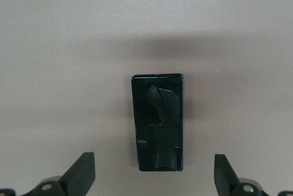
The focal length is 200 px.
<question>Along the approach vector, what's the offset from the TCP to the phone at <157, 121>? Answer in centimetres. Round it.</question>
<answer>13 cm</answer>
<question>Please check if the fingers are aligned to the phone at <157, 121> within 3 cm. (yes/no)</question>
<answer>yes</answer>
